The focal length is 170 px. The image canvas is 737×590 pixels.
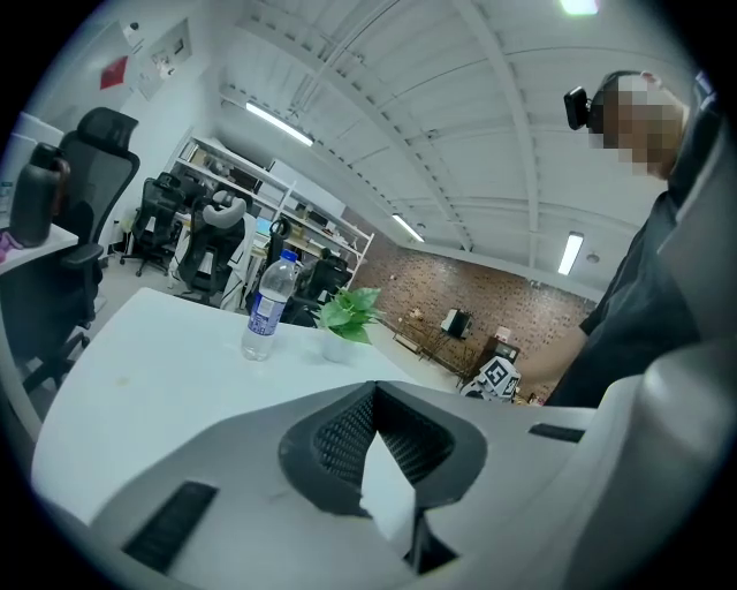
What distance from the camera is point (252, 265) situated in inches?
74.69

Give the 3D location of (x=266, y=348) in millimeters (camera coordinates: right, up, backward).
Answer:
(-224, -120, -326)

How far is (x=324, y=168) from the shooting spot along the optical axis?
3318 mm

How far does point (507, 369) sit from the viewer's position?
0.34 metres

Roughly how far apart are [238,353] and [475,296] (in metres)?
4.12

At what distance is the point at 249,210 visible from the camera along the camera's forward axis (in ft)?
3.63

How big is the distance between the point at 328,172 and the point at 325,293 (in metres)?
2.96

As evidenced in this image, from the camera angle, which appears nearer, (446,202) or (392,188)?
(446,202)

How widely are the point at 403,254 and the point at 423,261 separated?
2.436ft

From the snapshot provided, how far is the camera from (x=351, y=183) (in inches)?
137.49

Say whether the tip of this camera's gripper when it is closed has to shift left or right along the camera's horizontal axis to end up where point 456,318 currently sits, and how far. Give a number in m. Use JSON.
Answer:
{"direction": "right", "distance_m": 1.450}

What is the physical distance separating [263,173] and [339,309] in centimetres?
320.4

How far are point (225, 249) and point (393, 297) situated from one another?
417.6cm

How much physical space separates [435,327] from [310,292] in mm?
2854

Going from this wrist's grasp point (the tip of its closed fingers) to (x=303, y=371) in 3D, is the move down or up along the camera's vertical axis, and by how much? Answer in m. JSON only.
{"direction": "down", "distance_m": 0.132}

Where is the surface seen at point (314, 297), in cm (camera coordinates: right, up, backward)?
(-78.1, -7.9, -231.2)

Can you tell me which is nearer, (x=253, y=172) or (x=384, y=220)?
(x=253, y=172)

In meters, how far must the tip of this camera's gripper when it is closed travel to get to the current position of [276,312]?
0.28

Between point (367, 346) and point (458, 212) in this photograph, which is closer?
point (367, 346)

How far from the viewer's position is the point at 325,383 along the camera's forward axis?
0.37m

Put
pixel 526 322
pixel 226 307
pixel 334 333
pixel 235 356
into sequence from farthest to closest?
pixel 526 322 > pixel 226 307 > pixel 334 333 > pixel 235 356

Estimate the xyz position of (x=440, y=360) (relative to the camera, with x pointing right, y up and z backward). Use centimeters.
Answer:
(148.6, -147.7, -347.9)

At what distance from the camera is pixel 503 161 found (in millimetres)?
1471

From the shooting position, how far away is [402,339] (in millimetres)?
3934

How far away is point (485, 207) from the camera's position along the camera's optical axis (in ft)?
8.11

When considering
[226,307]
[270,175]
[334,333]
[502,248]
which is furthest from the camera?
[502,248]

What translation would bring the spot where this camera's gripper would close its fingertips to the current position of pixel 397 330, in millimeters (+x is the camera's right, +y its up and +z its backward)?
(656, -921, -4234)
